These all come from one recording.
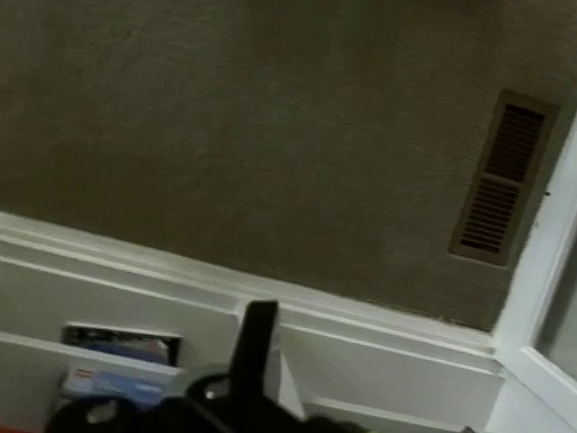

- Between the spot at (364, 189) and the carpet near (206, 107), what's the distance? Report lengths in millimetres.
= 321
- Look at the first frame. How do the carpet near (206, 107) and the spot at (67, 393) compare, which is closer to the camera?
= spot at (67, 393)
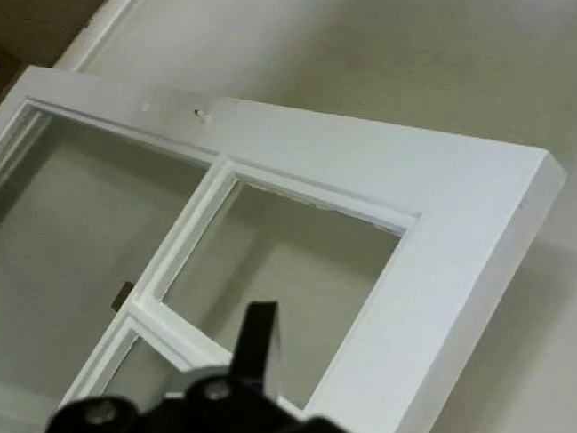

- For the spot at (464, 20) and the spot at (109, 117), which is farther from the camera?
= spot at (109, 117)
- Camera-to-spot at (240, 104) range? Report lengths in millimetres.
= 534
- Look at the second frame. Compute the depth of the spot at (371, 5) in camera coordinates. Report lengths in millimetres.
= 682
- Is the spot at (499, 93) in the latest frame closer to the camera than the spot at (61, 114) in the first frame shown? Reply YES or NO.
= YES
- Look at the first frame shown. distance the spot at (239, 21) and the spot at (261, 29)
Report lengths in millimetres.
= 39
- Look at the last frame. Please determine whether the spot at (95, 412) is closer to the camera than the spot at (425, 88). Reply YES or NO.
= YES
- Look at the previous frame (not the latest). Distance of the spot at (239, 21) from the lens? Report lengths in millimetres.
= 1116
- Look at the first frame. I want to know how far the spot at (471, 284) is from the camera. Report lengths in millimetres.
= 1279
